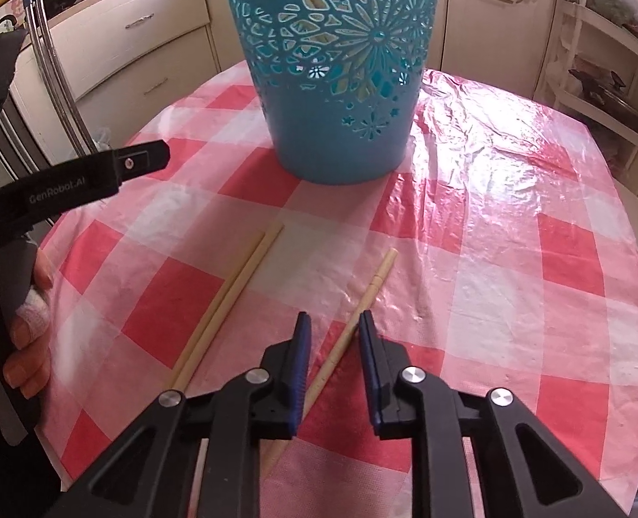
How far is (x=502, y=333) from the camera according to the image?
11.7 cm

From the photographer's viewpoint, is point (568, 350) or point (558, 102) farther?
point (558, 102)

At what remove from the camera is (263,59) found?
0.12 m

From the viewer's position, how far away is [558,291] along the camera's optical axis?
0.403 ft

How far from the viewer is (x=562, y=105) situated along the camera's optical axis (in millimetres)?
515

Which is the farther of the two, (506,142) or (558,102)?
(558,102)

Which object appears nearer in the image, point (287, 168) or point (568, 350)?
point (568, 350)

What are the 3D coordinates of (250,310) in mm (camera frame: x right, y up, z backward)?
(-34, -26, -141)

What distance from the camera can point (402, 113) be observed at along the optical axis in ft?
0.48

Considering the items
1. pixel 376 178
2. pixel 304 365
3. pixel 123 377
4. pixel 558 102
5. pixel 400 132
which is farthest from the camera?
pixel 558 102

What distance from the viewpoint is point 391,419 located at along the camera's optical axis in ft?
0.21

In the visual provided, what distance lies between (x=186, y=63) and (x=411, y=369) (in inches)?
60.05

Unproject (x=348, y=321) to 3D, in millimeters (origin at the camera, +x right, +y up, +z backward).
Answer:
(14, -29, -133)

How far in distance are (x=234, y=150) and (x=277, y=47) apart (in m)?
0.12

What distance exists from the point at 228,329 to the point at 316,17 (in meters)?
0.15

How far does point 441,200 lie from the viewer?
168mm

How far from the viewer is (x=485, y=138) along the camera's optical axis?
7.98 inches

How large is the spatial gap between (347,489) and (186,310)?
11.8 cm

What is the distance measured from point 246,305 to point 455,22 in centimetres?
108.0

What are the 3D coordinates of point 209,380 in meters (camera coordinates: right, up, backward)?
(-0.052, -0.057, -0.121)

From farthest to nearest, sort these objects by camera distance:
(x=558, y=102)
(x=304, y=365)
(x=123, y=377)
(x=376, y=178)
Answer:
(x=558, y=102) → (x=376, y=178) → (x=123, y=377) → (x=304, y=365)

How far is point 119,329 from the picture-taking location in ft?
0.45

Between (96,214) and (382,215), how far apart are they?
24.0 cm
